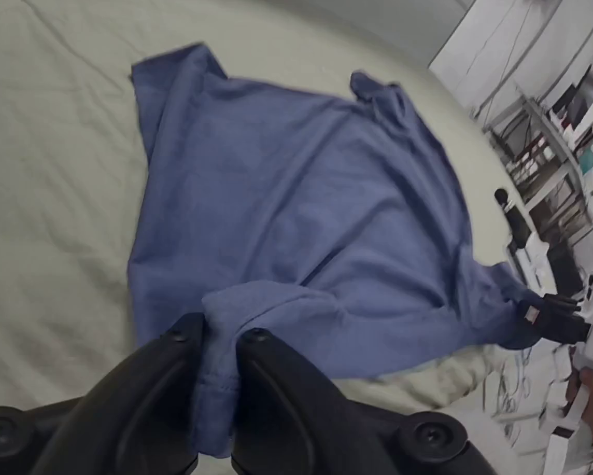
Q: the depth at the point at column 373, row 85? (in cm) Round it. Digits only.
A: 53
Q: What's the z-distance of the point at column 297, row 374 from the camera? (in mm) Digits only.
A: 80
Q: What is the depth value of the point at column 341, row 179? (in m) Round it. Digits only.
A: 0.36
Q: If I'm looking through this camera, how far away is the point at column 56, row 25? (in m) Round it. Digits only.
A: 0.23
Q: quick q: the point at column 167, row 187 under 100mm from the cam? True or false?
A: false
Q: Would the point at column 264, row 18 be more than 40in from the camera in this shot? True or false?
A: false
